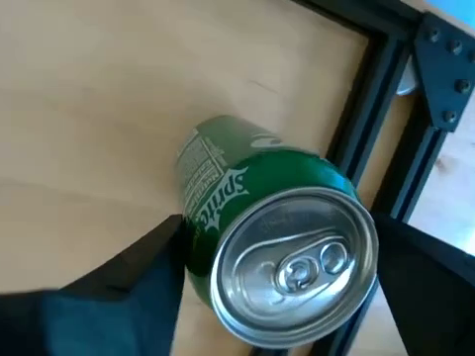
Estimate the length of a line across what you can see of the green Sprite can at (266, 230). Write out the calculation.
Physical size: about 5.9 cm
Edge pixels: (189, 239), (372, 219)
Size in the image = sqrt((372 - 189)^2 + (239 - 219)^2) = 184 px
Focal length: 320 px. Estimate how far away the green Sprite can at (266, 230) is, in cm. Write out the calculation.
Depth = focal length * physical size / size in the image = 320 * 5.9 / 184 = 10.3 cm
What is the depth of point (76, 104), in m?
0.176
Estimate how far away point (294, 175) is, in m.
0.099
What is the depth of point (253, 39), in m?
0.190
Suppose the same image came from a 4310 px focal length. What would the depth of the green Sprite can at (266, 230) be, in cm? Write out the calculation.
Depth = focal length * physical size / size in the image = 4310 * 5.9 / 184 = 138.2 cm
